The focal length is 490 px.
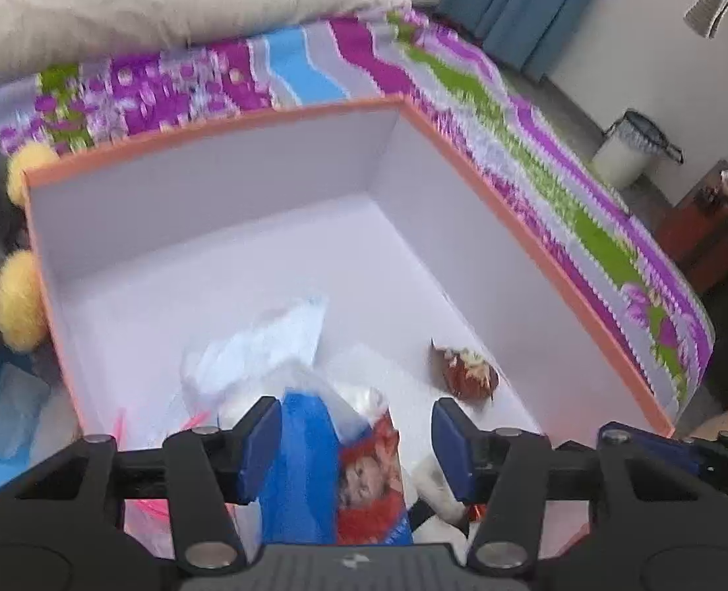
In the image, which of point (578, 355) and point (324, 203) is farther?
point (324, 203)

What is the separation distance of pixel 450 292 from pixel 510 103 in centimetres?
41.6

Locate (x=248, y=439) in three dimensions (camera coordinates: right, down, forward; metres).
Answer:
(-0.026, 0.033, 0.107)

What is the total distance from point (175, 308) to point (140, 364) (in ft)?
0.175

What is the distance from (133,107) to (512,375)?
43.9cm

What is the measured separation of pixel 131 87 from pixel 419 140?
310mm

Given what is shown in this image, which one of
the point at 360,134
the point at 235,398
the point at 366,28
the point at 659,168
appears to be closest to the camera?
the point at 235,398

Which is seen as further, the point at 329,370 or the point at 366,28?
the point at 366,28

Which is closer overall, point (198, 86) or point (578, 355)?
point (578, 355)

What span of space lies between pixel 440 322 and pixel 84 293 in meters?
0.293

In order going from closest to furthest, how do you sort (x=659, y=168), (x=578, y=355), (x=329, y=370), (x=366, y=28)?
(x=578, y=355) → (x=329, y=370) → (x=366, y=28) → (x=659, y=168)

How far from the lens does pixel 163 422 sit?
0.304 meters

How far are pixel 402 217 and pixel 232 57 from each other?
0.923 ft

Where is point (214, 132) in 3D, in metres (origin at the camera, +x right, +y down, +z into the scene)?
(-0.102, -0.112, 0.315)

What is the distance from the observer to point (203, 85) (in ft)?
1.570

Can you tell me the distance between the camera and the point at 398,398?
14.41 inches

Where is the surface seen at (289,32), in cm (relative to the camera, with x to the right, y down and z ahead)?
(-9.7, -34.2, 57.3)

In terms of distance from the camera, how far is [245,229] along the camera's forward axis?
41.4 centimetres

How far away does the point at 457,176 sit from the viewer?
376 millimetres

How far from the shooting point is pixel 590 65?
74.54 inches

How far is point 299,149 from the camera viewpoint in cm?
37.7

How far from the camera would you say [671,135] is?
1.741 metres

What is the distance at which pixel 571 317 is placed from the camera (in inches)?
12.92
